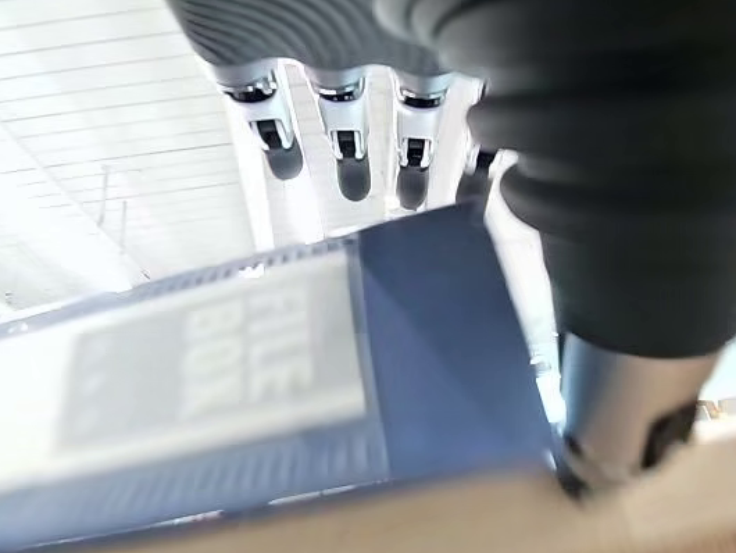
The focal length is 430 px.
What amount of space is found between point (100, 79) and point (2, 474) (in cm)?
151.7

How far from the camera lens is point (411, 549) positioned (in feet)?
0.349

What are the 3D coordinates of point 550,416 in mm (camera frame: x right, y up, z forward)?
(47, -36, 109)

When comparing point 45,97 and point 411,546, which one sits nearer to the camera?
point 411,546

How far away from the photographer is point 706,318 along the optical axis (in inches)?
2.42

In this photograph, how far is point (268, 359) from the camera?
0.127 metres

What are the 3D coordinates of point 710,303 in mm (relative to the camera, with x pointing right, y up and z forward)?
(48, -4, 60)

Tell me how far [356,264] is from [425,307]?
0.026 m

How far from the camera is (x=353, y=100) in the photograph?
5.09 inches

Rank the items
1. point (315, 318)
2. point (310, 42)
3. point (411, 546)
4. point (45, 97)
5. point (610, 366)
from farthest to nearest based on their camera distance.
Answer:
point (45, 97), point (315, 318), point (411, 546), point (310, 42), point (610, 366)

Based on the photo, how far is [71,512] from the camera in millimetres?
118

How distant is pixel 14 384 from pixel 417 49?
6.30 inches

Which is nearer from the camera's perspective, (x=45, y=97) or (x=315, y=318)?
(x=315, y=318)

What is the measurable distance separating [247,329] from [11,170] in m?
1.906

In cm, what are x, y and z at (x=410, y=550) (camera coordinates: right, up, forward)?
(1.1, -7.0, 10.6)

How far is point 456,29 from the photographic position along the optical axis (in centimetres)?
6.0

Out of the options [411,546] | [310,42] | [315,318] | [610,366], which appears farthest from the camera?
[315,318]

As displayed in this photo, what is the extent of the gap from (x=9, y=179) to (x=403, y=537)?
2.008 meters

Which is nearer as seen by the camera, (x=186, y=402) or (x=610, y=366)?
(x=610, y=366)

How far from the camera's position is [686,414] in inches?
2.80

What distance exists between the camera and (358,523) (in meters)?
0.111

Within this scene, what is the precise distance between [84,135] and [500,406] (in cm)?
176.2

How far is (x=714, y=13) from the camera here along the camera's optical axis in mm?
46
